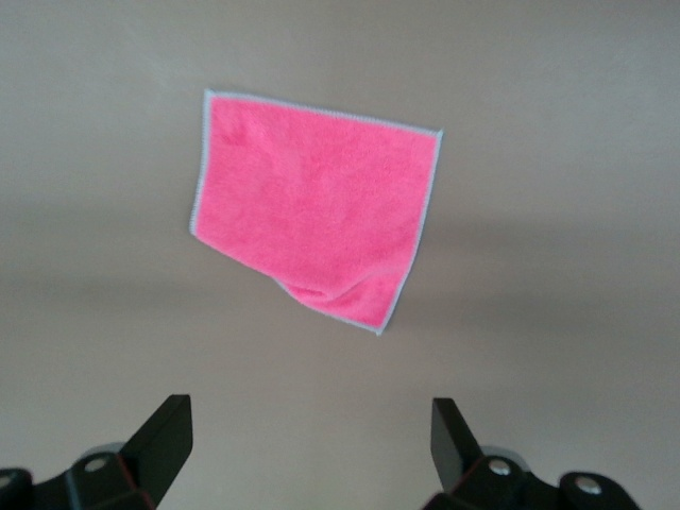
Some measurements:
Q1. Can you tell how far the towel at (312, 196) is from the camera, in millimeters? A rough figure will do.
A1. 436 millimetres.

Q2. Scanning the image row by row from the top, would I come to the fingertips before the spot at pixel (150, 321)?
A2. No.

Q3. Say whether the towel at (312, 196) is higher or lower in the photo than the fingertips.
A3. Higher.

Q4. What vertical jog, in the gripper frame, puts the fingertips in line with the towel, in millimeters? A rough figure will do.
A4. 92 millimetres up.

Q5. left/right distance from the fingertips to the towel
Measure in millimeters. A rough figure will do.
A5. 18 millimetres to the left.

